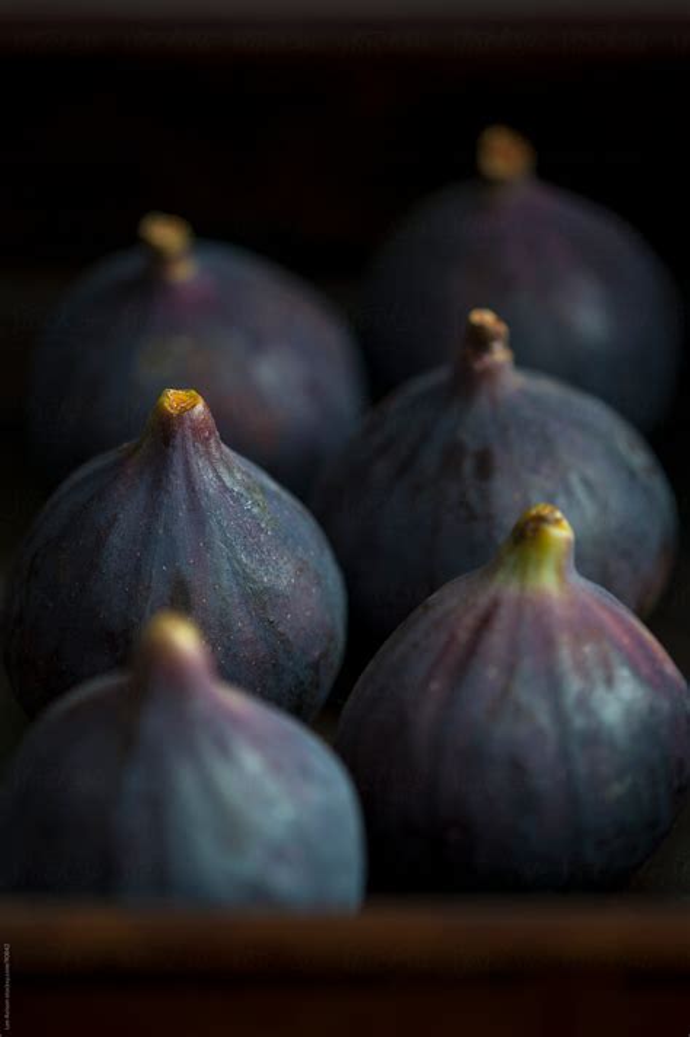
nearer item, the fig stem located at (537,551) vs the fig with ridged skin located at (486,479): the fig stem
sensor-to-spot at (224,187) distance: 0.577 m
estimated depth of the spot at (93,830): 0.335 m
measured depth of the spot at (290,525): 0.404 m
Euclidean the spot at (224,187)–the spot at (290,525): 0.184 m
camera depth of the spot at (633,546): 0.446 m
